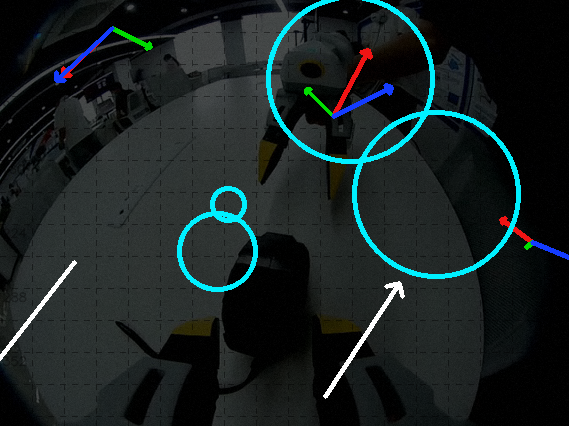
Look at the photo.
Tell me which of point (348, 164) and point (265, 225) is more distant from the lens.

point (348, 164)

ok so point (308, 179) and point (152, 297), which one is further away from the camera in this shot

point (308, 179)

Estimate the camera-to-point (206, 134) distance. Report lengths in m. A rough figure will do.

0.41

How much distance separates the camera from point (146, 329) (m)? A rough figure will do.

0.14

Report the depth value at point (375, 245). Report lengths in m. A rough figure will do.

0.19

